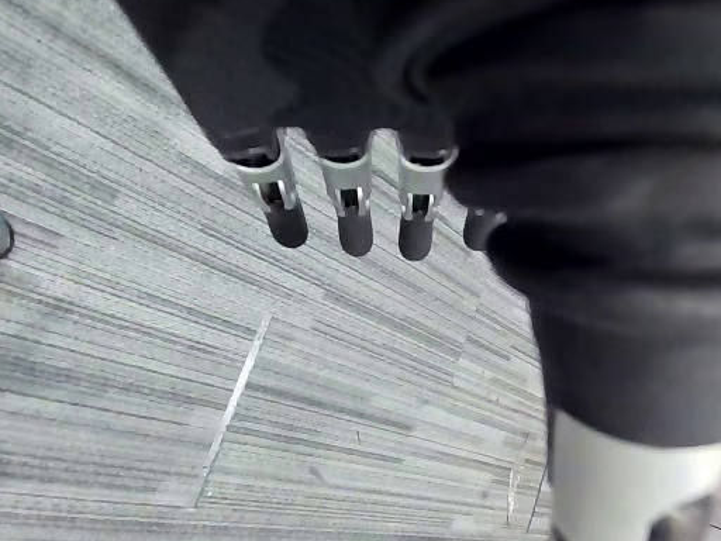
**Is the surface at (204, 85) set back farther from the camera than the surface at (58, 333)? Answer in JSON.**
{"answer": false}

**Is the surface at (365, 171) set back farther from the camera than the surface at (389, 285)? Answer in JSON.**
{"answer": false}

**Is the surface at (231, 340) set back farther from the camera than the surface at (625, 31)? Answer in JSON.**
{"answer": true}

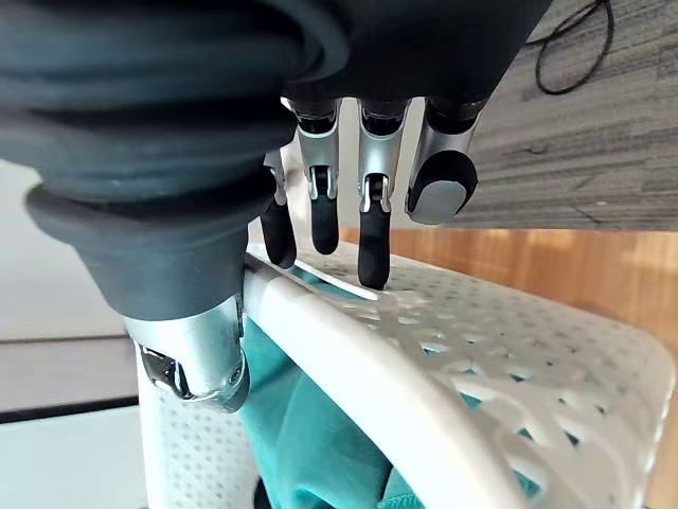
**Is the surface at (528, 302) set back farther from the camera than the surface at (392, 60)? Answer in JSON.**
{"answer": true}

**Is the surface at (192, 84) set back farther from the camera than the surface at (520, 424)? Answer in JSON.**
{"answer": false}

